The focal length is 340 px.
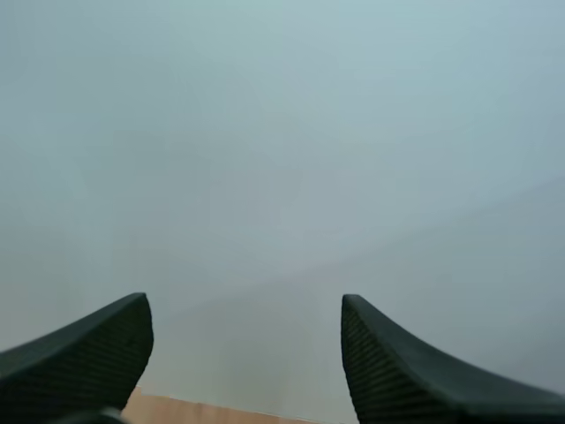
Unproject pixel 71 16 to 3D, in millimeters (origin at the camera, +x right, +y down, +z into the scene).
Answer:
(-165, -155, 263)

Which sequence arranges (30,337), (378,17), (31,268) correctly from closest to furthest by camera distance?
(378,17), (31,268), (30,337)

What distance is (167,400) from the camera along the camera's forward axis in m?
0.561

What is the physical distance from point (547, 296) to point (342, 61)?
33.6 cm

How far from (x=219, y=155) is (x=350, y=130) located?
0.120 m

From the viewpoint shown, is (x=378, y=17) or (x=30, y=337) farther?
(x=30, y=337)

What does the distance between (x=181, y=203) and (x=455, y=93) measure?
0.267 metres

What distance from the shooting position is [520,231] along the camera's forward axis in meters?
0.329

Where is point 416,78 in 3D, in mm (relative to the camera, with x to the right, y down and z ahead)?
(102, -107, 265)

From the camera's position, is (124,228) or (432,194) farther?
(124,228)

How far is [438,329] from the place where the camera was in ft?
1.361

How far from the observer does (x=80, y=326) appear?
0.085 m

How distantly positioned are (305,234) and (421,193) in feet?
0.392

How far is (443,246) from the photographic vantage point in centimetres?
34.6

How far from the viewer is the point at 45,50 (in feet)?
0.914

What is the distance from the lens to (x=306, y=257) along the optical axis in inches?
14.63

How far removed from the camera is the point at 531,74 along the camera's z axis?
256 mm

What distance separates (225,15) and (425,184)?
0.717 ft

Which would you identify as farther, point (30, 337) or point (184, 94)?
point (30, 337)

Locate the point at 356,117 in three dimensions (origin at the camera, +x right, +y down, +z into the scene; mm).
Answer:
(60, -82, 285)

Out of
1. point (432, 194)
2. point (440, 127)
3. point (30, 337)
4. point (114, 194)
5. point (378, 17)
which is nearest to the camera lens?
point (378, 17)

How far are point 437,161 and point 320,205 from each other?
0.112 metres

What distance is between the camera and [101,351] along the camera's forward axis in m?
0.086
